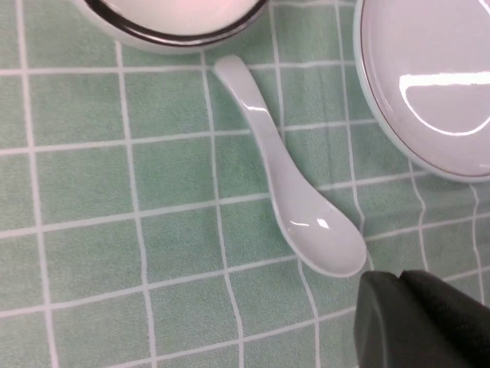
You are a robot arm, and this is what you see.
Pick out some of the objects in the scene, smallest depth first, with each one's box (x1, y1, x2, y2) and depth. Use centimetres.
1. white bowl: [73, 0, 268, 54]; 21.3 cm
2. white ceramic spoon: [214, 56, 366, 278]; 27.4 cm

